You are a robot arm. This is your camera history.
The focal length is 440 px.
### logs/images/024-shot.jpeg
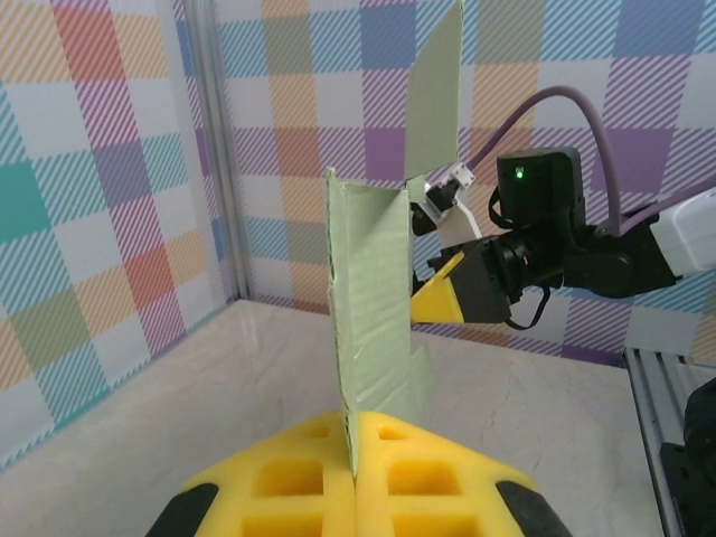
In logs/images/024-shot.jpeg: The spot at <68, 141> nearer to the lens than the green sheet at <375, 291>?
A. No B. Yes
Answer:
A
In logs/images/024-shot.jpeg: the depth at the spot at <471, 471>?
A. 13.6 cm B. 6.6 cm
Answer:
B
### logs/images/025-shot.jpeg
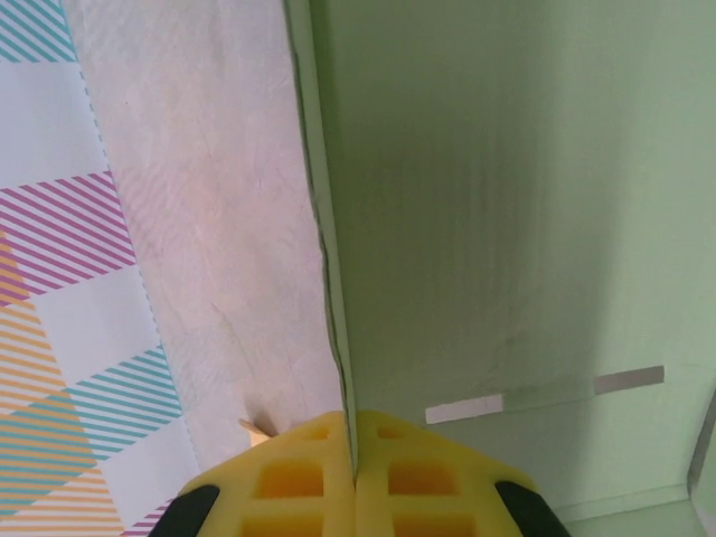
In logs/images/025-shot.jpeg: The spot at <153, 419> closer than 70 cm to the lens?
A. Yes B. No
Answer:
A
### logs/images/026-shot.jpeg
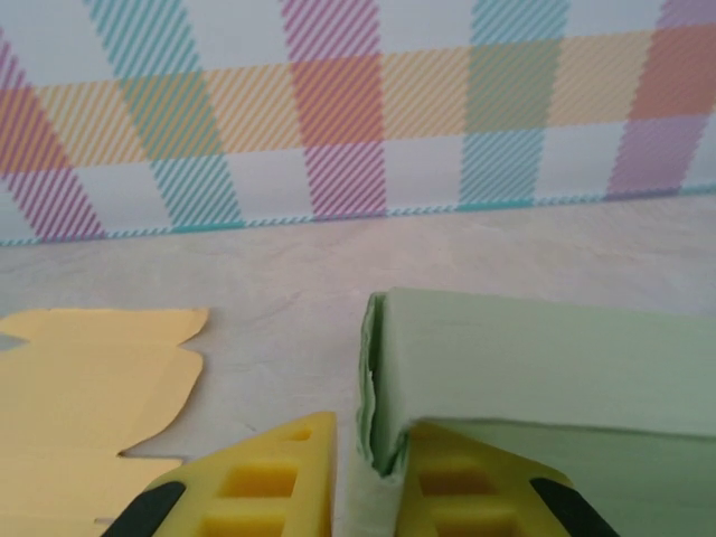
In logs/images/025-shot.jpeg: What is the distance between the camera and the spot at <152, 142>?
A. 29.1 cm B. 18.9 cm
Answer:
A
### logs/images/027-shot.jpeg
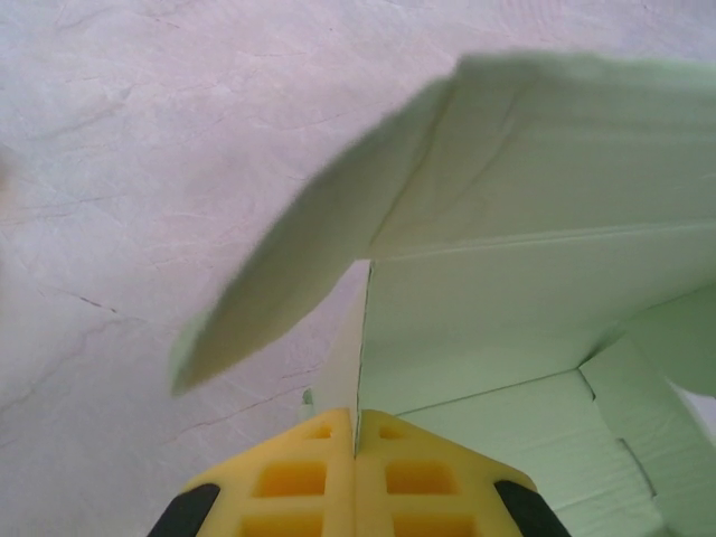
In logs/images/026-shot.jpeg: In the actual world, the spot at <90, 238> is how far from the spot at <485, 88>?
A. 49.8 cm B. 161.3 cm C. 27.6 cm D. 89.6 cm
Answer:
A
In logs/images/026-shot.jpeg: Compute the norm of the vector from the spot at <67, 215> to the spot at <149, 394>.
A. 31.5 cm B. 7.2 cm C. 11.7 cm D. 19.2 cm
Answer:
A
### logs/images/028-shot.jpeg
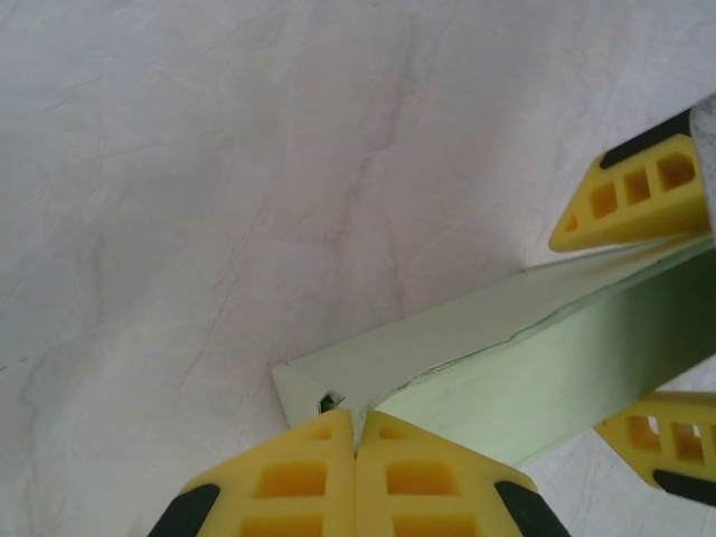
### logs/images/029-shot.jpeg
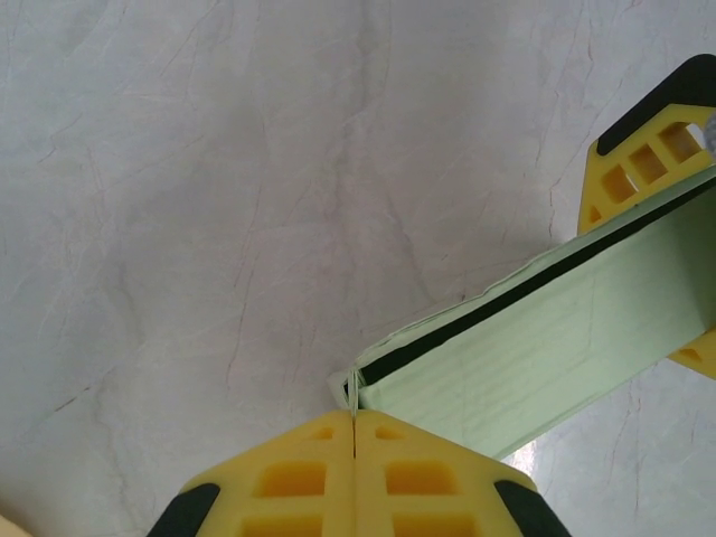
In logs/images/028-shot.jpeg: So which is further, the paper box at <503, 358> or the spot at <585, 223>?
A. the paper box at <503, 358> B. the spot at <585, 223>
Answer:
B
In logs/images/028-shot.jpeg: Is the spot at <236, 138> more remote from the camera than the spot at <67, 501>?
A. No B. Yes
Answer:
B
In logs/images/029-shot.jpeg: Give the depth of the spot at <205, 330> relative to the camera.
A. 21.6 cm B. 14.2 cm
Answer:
A
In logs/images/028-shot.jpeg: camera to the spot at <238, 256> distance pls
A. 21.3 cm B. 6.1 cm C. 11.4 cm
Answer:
A
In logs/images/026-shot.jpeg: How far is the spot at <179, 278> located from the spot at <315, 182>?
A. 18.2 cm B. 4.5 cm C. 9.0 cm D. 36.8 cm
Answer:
A
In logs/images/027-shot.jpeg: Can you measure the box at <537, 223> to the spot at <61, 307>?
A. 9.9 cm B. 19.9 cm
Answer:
B
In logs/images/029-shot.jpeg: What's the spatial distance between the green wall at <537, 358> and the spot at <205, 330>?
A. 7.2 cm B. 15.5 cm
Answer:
B
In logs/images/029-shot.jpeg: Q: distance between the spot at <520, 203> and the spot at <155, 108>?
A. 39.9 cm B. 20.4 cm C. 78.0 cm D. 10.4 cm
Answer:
B
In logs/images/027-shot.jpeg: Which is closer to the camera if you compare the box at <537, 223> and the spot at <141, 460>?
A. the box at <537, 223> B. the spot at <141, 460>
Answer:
A
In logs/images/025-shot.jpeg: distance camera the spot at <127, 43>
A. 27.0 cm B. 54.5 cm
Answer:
A
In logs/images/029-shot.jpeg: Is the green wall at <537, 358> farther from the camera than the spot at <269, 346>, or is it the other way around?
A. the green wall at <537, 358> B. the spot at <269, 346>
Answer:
B
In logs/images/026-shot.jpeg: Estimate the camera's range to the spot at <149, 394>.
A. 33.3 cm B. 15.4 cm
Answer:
A
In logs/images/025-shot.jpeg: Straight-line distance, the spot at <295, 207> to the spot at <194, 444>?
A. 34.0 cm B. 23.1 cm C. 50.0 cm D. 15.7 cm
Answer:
A
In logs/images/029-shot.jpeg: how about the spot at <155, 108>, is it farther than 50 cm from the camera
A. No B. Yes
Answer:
A
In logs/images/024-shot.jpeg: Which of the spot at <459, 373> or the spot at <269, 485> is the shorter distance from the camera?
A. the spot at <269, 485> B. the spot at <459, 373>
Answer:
A
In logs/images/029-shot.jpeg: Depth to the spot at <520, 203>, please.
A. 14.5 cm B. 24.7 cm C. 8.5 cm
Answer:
B
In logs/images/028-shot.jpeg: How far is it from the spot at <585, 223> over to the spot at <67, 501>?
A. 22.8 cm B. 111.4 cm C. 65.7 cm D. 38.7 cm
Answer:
A
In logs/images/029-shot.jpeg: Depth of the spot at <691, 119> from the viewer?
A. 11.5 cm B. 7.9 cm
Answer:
A
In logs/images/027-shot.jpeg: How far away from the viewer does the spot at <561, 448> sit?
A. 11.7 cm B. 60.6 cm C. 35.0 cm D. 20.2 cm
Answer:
D
